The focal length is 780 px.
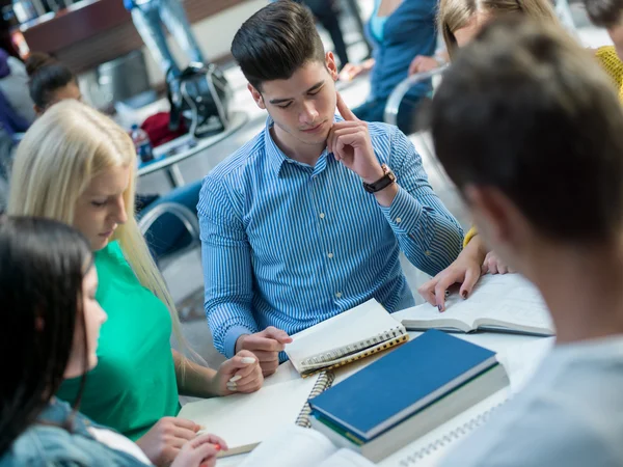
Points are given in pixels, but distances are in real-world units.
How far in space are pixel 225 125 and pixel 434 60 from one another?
1.06 metres

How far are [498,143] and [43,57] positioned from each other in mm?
4181

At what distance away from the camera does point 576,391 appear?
0.64m

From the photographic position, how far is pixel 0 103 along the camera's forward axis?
15.6ft

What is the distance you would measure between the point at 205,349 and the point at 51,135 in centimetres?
221

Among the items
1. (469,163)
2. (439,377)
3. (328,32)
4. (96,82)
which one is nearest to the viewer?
(469,163)

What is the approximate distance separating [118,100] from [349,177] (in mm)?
5152

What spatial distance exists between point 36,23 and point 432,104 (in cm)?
811

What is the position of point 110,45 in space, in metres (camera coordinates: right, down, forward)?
(-2.20, -2.06, 8.53)

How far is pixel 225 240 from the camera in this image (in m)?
2.00

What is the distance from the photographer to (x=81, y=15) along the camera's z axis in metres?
8.07

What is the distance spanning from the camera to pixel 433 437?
3.87 feet

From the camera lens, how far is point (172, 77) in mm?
4203

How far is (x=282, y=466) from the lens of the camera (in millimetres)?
1186

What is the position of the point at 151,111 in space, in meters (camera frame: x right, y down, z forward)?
(-1.71, -1.30, 8.30)

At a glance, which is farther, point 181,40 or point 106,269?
point 181,40

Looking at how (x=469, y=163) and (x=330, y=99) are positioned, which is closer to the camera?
(x=469, y=163)

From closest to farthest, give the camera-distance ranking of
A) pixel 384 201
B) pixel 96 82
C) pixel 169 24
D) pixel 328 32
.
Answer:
1. pixel 384 201
2. pixel 169 24
3. pixel 328 32
4. pixel 96 82

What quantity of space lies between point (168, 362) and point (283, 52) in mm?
772

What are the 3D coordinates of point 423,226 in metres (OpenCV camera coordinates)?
(0.27, -0.02, 1.87)

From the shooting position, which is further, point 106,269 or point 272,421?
point 106,269

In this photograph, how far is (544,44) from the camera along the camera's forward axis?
2.37 ft

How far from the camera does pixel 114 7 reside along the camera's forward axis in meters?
8.18
